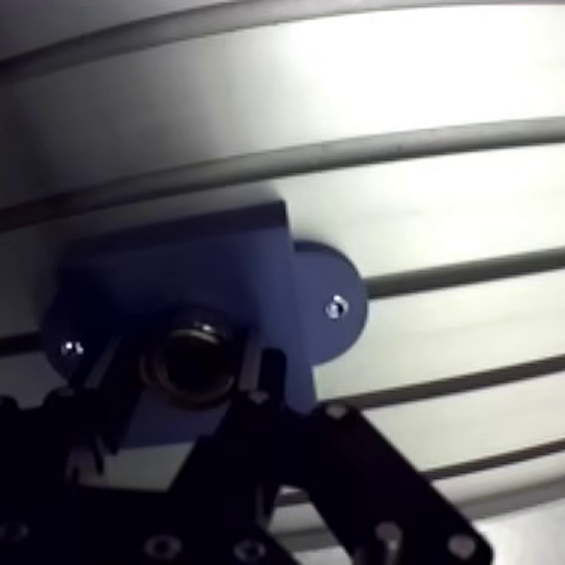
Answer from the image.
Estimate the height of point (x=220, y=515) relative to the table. 11.7 cm
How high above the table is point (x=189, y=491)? 11.1 cm
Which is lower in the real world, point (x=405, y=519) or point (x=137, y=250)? Point (x=137, y=250)
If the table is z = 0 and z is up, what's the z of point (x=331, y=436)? 8.7 cm
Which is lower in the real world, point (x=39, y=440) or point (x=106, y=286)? Point (x=106, y=286)
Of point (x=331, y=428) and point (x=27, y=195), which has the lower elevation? Point (x=27, y=195)
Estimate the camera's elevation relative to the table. 18.1 cm
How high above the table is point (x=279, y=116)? 0.0 cm
